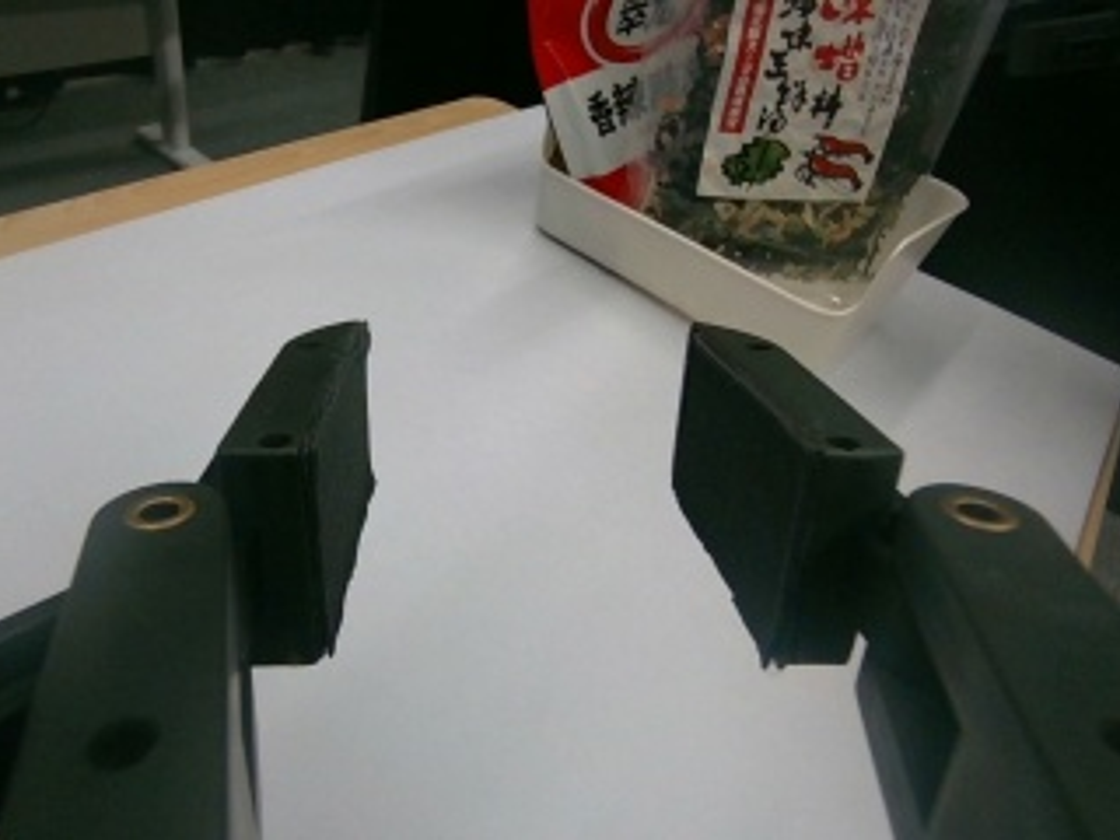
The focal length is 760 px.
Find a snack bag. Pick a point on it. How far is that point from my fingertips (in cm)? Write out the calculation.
Where the fingertips would meet: pixel (513, 387), depth ≈ 10.8 cm
Snack bag: pixel (754, 113), depth ≈ 42.6 cm
Forward = object depth − fingertip depth = 42.6 − 10.8 = 31.8 cm
Right of the fingertips ≈ 15.0 cm
Down from the fingertips ≈ -16.8 cm
Distance = √(forward² + right² + down²) = √(31.8² + 15.0² + (-16.8)²) = 39.0 cm
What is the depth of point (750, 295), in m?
0.427
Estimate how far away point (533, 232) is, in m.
0.526
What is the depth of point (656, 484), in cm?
35.8
